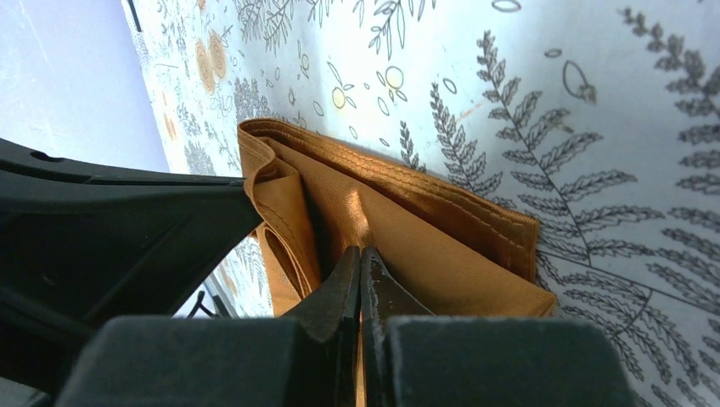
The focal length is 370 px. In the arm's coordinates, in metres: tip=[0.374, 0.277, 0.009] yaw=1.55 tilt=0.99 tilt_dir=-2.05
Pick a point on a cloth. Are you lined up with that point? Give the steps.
Cloth: at (336, 198)
Spot straight below the gripper: (372, 247)
Offset right in the picture ~ -0.011 m
Offset up in the picture ~ 0.021 m
Picture right, in the arm's axes = (cos(yaw), sin(yaw)) = (cos(1.55), sin(1.55)) = (0.021, 1.000)
Picture up, in the arm's axes = (-sin(yaw), cos(yaw)) = (-1.000, 0.021)
Move = offset right * picture right + offset up * picture up = -0.011 * (0.021, 1.000) + 0.021 * (-1.000, 0.021) = (-0.021, -0.011) m
Target = tip + move = (0.374, 0.277) + (-0.021, -0.011) = (0.353, 0.266) m
Distance to move = sqrt((-0.021)**2 + (-0.011)**2) = 0.024 m
Lined up (within 0.02 m)? 0.024 >= 0.02, so no
